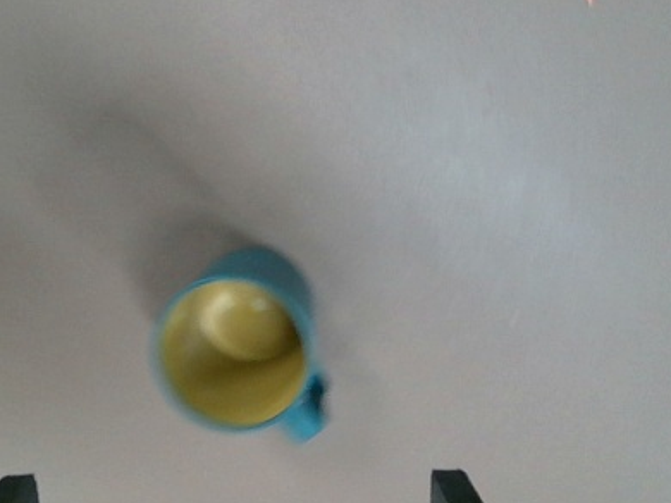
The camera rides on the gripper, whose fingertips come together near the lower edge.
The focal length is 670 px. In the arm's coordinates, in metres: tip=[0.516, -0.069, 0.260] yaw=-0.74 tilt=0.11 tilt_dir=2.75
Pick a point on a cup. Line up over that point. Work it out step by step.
Cup: pixel (234, 340)
Spot straight below the gripper: (298, 283)
Error right in the picture ≈ -0.040 m
Error up in the picture ≈ -0.039 m
Picture right, in the arm's axes = (cos(yaw), sin(yaw)) = (cos(-0.74), sin(-0.74)) = (0.738, -0.674)
Picture up, in the arm's axes = (-sin(yaw), cos(yaw)) = (0.674, 0.738)
Move = error right × picture right + error up × picture up = -0.040 × (0.738, -0.674) + (-0.039) × (0.674, 0.738) = (-0.056, -0.002) m
Goal = tip + move = (0.516, -0.069) + (-0.056, -0.002) = (0.460, -0.071) m
Length of the move = √((-0.056)² + (-0.002)²) = 0.056 m
Lined up already (within 0.02 m)? 0.056 ≥ 0.02, so no
